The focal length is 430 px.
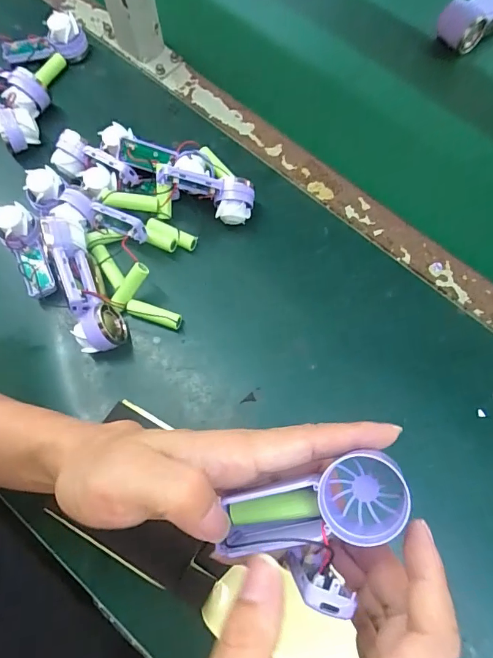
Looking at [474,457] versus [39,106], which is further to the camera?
[39,106]

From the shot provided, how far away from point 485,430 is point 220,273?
28.5 centimetres

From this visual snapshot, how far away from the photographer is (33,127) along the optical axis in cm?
49.4

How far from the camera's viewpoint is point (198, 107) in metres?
0.517

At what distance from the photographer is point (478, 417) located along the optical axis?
1.205 feet

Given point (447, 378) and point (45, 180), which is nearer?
point (447, 378)

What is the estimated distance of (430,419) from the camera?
14.53 inches

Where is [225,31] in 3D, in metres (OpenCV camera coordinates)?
(-0.024, -0.364, 0.569)

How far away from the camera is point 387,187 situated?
2.026 feet

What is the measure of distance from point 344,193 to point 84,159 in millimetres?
265

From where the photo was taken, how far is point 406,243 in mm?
435

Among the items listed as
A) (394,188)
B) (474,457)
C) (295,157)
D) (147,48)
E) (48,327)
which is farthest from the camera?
(394,188)

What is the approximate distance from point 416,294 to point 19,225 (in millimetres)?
385

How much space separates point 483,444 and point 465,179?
0.351 meters

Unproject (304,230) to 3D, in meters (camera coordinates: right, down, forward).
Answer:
(0.060, -0.097, 0.442)

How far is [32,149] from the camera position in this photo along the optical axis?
0.503m

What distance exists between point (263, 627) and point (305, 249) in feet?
1.114

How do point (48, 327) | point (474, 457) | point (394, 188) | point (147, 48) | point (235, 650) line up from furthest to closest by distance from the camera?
point (394, 188), point (147, 48), point (48, 327), point (474, 457), point (235, 650)

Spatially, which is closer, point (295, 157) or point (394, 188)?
point (295, 157)

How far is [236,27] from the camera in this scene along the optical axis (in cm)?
57.1

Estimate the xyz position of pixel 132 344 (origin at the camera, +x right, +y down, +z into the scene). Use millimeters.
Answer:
(-104, 16, 404)

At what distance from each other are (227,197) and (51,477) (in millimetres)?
292

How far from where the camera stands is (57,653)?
0.263 meters
